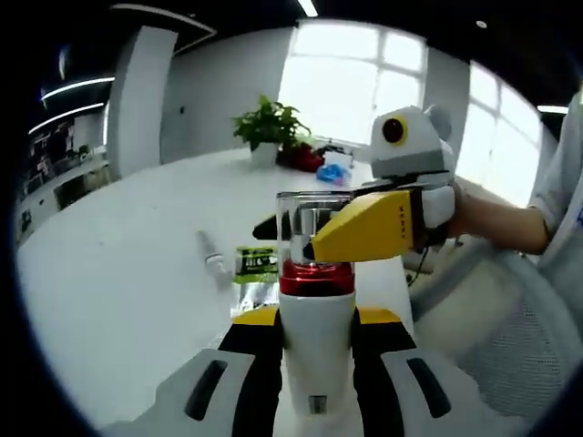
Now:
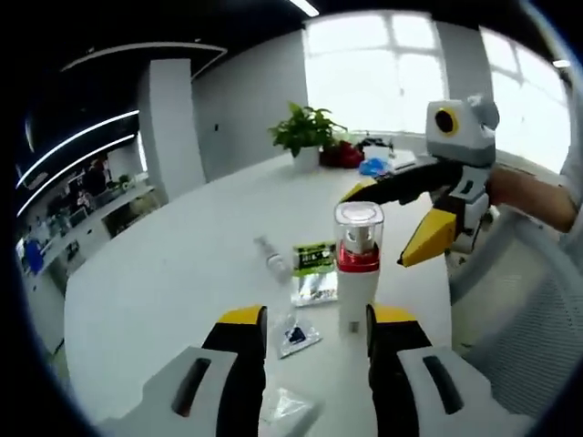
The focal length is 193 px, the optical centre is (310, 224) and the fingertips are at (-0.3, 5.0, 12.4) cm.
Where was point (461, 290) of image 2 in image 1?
[423, 307]
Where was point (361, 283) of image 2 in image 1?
[313, 304]
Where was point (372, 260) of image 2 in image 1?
[330, 276]
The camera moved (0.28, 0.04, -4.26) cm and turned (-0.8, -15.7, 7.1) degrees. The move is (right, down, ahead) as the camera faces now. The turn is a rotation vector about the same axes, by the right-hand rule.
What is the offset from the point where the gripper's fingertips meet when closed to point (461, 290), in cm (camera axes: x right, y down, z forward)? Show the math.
Match in image 1: (423, 307)
Lens distortion: too large to triangulate
Depth ≈ 22.1 cm
Right of the camera ≈ 23.8 cm
Down from the camera ≈ 10.5 cm
From the fingertips = (right, down, depth) − fingertips = (23.8, 10.5, 22.1) − (-0.3, 5.0, 12.4) = (24.1, 5.5, 9.7) cm
Between the fingers? no
